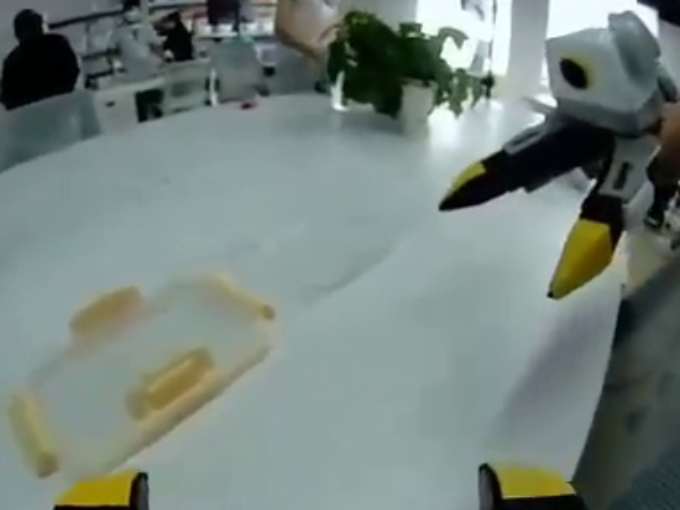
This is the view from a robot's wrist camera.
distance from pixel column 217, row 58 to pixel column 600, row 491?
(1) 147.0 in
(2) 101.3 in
(2)
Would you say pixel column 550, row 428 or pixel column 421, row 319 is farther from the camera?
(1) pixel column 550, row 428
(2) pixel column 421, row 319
(2)
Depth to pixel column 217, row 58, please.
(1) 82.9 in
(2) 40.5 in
(1)
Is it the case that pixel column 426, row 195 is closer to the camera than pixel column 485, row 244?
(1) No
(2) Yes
(1)
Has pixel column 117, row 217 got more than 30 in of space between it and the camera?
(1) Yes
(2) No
(2)
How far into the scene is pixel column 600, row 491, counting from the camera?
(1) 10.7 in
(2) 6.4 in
(2)
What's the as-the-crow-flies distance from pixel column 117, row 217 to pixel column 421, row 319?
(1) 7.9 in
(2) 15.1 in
(2)
